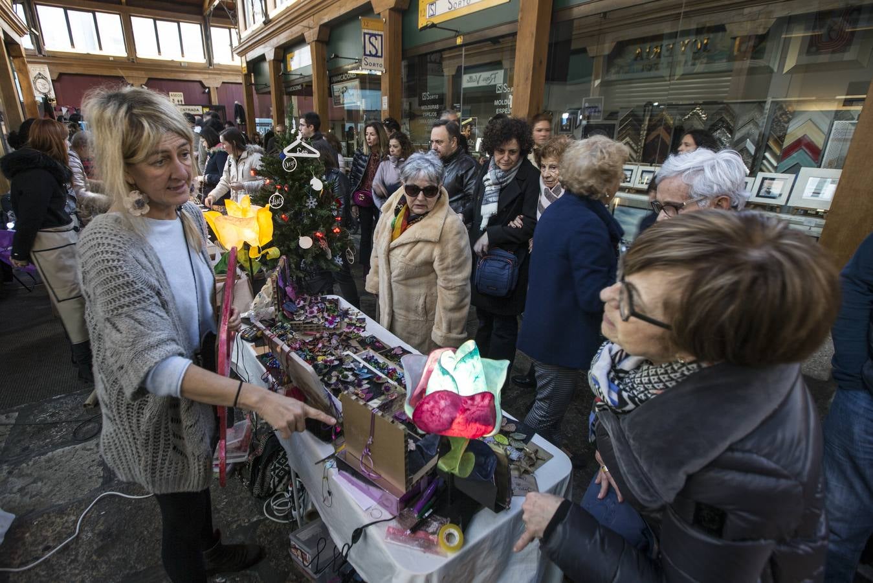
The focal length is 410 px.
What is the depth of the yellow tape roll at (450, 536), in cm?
111.9
